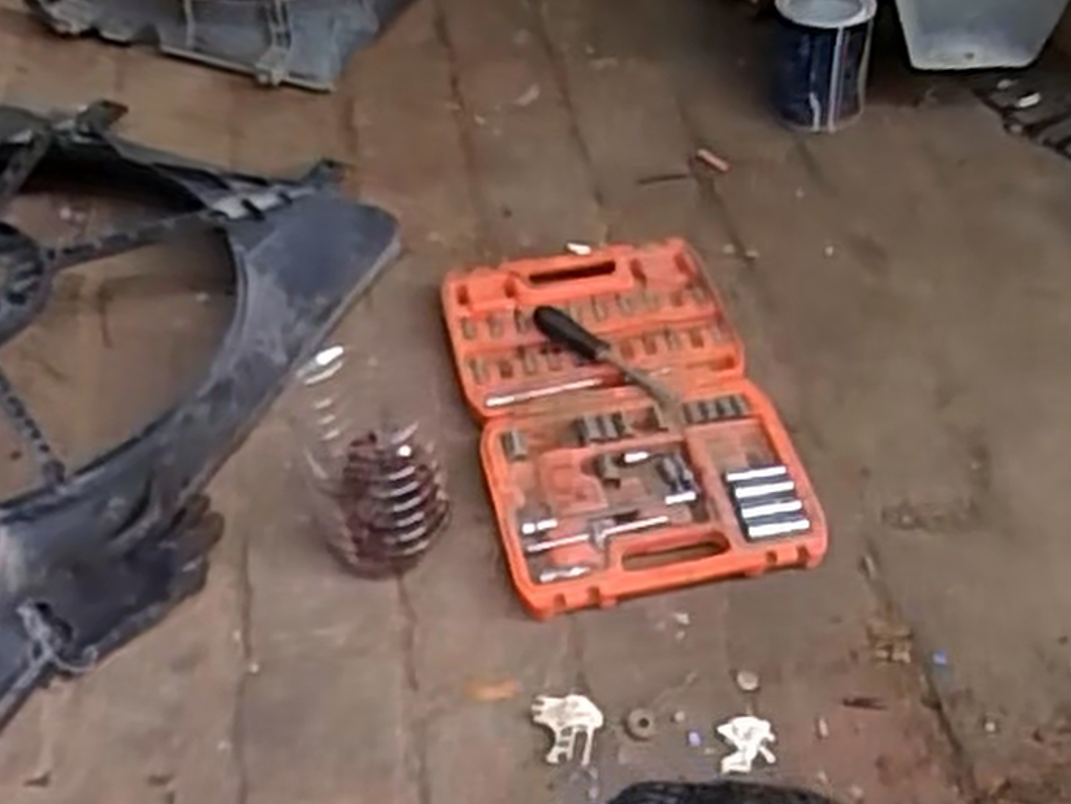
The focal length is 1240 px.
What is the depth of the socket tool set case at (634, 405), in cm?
106.2
